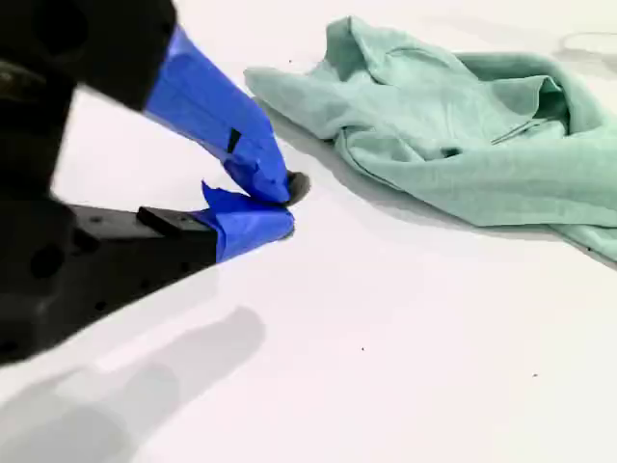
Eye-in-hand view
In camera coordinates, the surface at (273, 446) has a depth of 117mm.
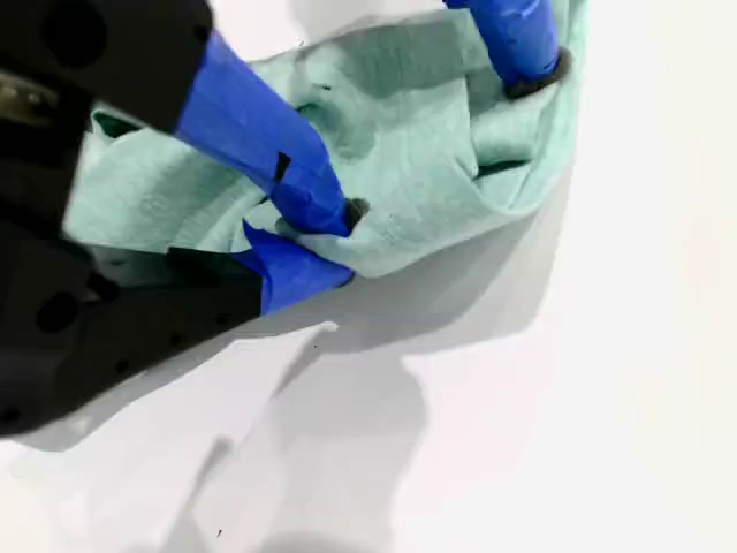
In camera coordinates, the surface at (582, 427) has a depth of 123mm.
